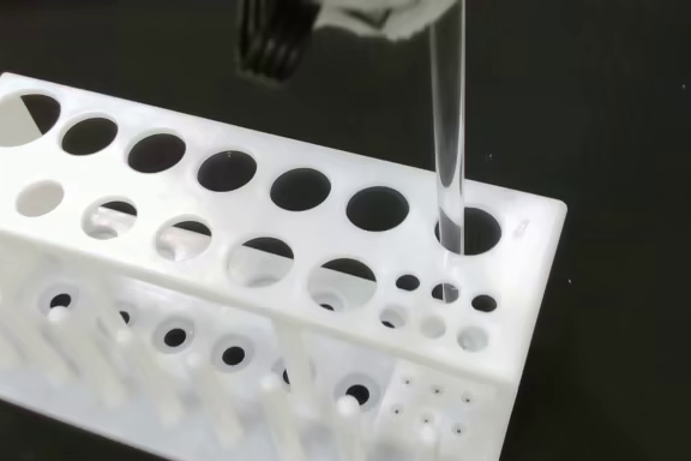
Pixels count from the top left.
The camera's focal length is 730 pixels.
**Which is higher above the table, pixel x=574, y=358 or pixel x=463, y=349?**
Pixel x=463, y=349.

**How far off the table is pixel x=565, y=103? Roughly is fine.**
Around 0 cm.

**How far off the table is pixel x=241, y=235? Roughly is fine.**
Around 9 cm.

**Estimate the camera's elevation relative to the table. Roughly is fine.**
Around 28 cm.

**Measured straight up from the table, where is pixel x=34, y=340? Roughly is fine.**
Around 4 cm.

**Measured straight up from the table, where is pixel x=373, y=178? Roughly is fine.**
Around 9 cm.

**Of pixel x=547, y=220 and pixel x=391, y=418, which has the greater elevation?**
Pixel x=547, y=220.

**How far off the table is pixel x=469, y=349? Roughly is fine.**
Around 9 cm.

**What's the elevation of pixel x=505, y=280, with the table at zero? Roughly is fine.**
Around 9 cm.

